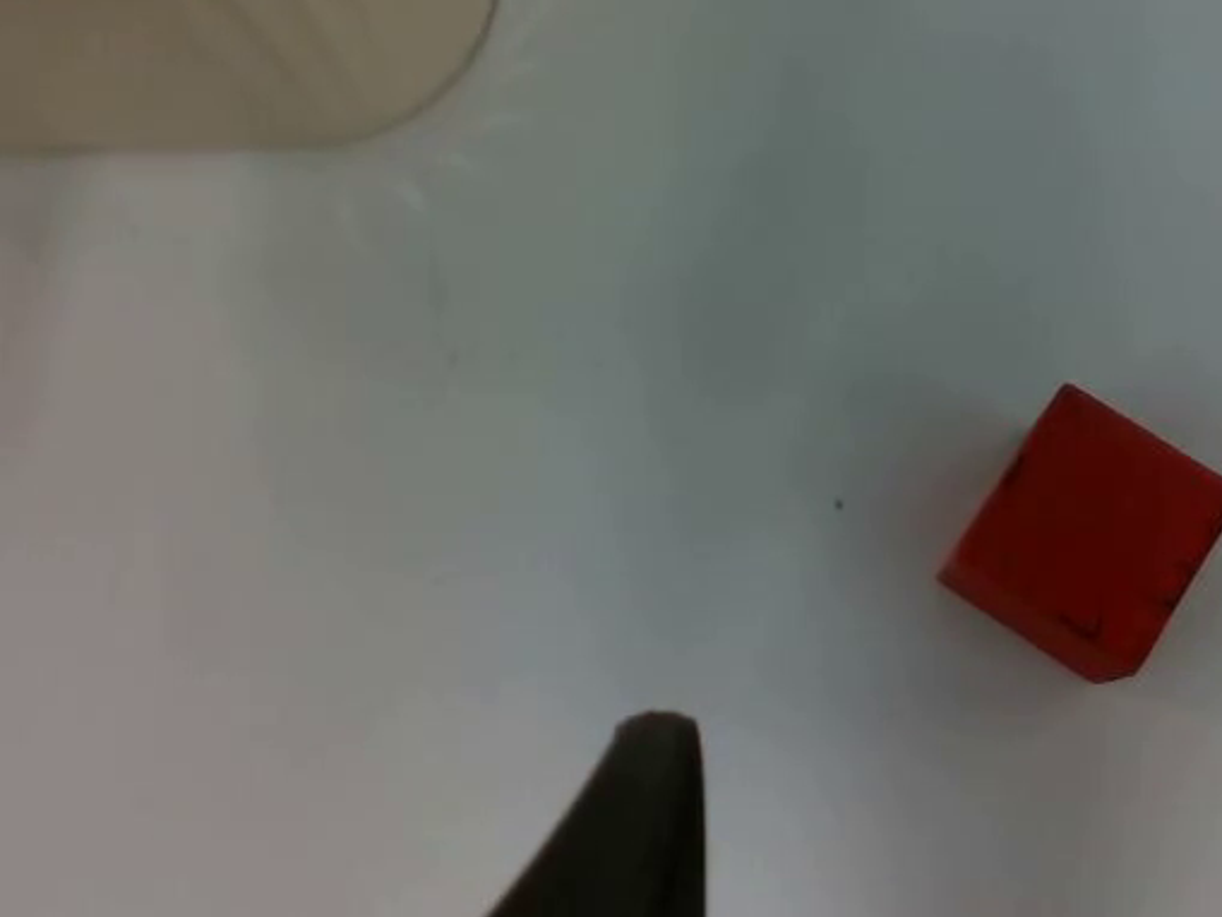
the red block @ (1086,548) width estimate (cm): 5
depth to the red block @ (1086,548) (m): 0.34
